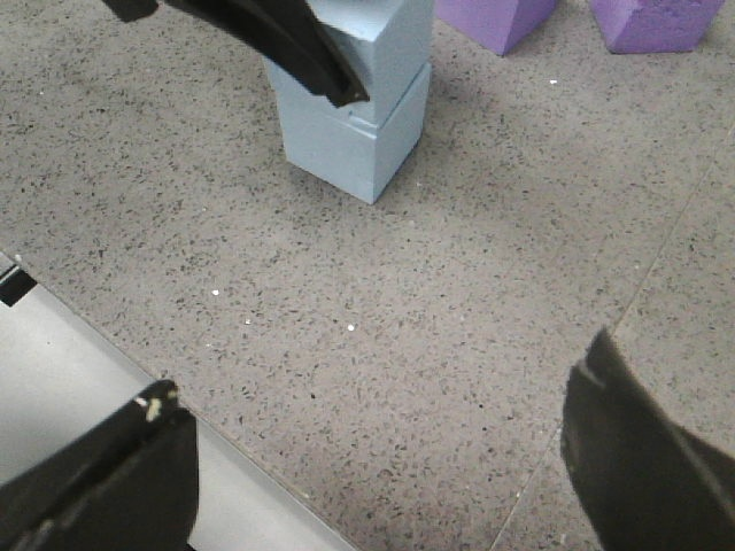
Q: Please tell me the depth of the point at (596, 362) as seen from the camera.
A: 13.0 centimeters.
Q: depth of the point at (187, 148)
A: 33.9 centimeters.
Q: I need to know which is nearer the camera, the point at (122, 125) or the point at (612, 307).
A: The point at (612, 307).
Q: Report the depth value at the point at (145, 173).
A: 33.0 centimeters.
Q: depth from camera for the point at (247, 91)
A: 36.2 centimeters.
